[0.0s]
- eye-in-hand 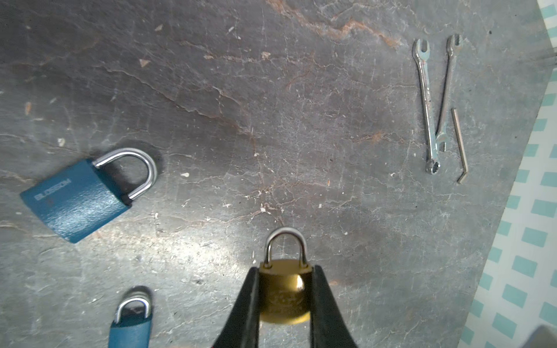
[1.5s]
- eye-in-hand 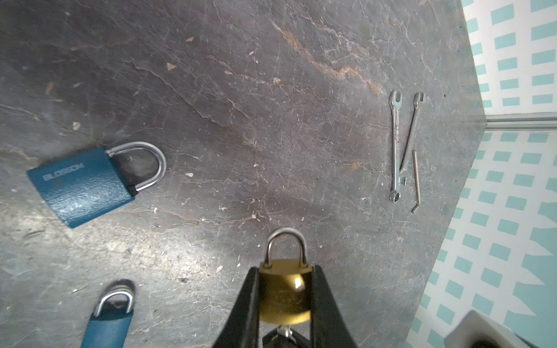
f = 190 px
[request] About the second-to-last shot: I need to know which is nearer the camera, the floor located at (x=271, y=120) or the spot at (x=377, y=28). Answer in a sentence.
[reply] Of the floor located at (x=271, y=120) and the spot at (x=377, y=28), the one in front from the camera's view is the floor located at (x=271, y=120).
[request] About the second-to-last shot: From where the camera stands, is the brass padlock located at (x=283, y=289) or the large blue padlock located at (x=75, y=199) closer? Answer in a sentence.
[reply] The brass padlock located at (x=283, y=289) and the large blue padlock located at (x=75, y=199) differ in depth, and the closer of them is the brass padlock.
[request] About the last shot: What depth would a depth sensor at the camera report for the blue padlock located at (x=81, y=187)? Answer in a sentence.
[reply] The estimated depth of the blue padlock located at (x=81, y=187) from the camera is 11.5 cm.
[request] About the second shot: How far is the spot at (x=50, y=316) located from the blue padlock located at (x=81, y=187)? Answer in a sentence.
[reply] A straight line from the spot at (x=50, y=316) to the blue padlock located at (x=81, y=187) would be 8.7 cm long.
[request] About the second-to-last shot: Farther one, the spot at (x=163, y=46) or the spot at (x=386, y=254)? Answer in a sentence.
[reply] Seen from the camera, of the spot at (x=163, y=46) and the spot at (x=386, y=254) the further one is the spot at (x=386, y=254).
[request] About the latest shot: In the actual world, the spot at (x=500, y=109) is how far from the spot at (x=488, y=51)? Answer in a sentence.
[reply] The distance of the spot at (x=500, y=109) from the spot at (x=488, y=51) is about 19.5 cm.
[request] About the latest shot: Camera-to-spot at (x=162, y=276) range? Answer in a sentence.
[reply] Along the camera's viewing axis, the spot at (x=162, y=276) is 15.9 cm out.
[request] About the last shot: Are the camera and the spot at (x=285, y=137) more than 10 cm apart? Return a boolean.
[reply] True
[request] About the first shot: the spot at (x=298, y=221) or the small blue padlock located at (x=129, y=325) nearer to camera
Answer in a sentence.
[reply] Checking the spot at (x=298, y=221) against the small blue padlock located at (x=129, y=325), the one with less depth is the small blue padlock located at (x=129, y=325).
